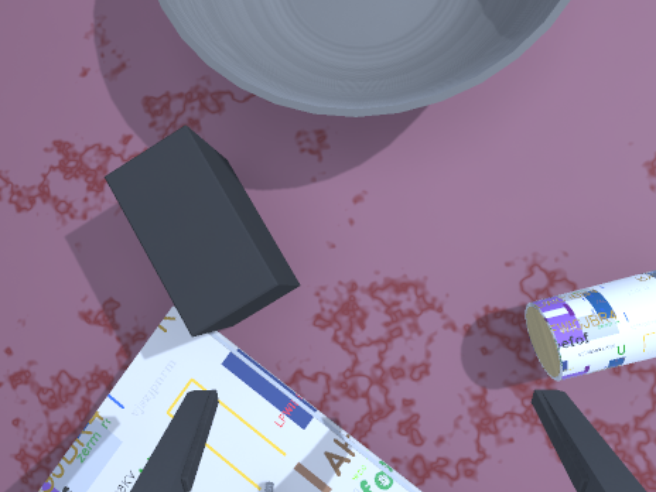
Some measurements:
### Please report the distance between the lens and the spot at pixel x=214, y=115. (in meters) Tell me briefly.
Close to 0.229 m.

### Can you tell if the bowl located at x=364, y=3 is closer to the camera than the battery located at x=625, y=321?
No

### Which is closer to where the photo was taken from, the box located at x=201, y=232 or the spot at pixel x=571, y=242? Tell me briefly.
Going with the box located at x=201, y=232.

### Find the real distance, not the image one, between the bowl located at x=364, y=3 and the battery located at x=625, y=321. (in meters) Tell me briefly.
The distance is about 0.180 m.

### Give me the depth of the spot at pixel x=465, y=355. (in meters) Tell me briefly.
The depth is 0.206 m.

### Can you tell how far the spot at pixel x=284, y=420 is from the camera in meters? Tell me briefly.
Depth: 0.200 m.

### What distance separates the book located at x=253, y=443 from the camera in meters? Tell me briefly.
0.200 m or so.

